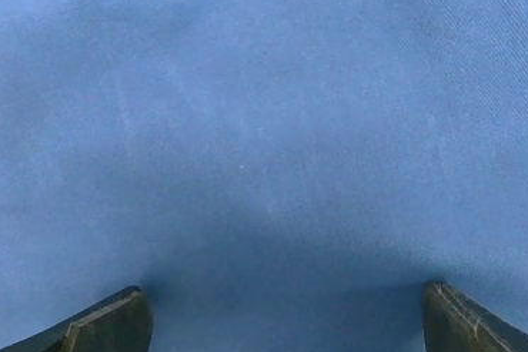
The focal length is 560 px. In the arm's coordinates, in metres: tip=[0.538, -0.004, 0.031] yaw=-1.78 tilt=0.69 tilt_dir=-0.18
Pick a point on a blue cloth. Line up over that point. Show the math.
Blue cloth: at (288, 103)
Where the gripper would land: (285, 294)
Error right in the image ≈ 0.002 m
Error up in the image ≈ 0.050 m
Image right, in the arm's axes = (cos(yaw), sin(yaw)) = (cos(-1.78), sin(-1.78)) = (-0.208, -0.978)
Image up, in the arm's axes = (-sin(yaw), cos(yaw)) = (0.978, -0.208)
Move = error right × image right + error up × image up = 0.002 × (-0.208, -0.978) + 0.050 × (0.978, -0.208) = (0.048, -0.012) m
New position = tip + move = (0.538, -0.004) + (0.048, -0.012) = (0.586, -0.016) m
Distance to move = √(0.048² + (-0.012)²) = 0.049 m
Lined up to begin with (within 0.02 m)? 0.049 ≥ 0.02, so no
